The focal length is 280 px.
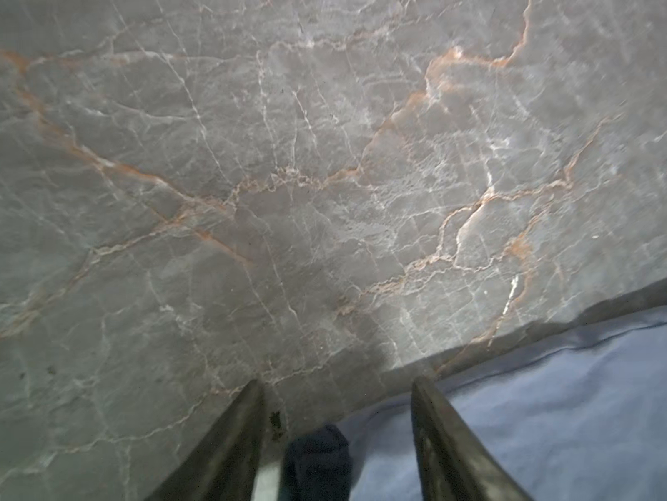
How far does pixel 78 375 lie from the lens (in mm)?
91

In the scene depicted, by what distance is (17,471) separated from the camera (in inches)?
3.36

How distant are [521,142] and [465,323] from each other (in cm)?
9.0

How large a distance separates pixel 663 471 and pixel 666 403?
0.094 ft

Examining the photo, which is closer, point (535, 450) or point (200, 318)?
point (200, 318)

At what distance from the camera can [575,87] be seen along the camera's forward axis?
0.491 ft

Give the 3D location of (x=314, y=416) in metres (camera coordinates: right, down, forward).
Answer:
(-0.007, 0.056, 0.104)

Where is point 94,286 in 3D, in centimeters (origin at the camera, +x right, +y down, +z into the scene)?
(-7.9, 1.1, 9.4)

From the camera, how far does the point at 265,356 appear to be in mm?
103

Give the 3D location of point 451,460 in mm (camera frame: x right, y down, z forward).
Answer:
(26, 44, 63)

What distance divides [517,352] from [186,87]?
0.561 ft

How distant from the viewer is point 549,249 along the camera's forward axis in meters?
0.13

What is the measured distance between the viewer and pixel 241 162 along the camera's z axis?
108 mm

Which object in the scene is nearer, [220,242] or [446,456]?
[446,456]

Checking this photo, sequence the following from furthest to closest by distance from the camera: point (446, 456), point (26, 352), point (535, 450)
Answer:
point (535, 450) → point (26, 352) → point (446, 456)

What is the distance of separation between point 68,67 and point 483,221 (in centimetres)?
17.2

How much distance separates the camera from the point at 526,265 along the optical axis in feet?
0.43

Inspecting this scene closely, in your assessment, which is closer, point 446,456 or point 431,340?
point 446,456

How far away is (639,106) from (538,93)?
0.07 meters

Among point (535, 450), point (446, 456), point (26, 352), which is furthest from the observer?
point (535, 450)

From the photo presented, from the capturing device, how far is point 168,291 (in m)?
0.10

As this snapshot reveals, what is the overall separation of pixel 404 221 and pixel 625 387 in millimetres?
132

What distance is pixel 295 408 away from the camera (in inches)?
4.06
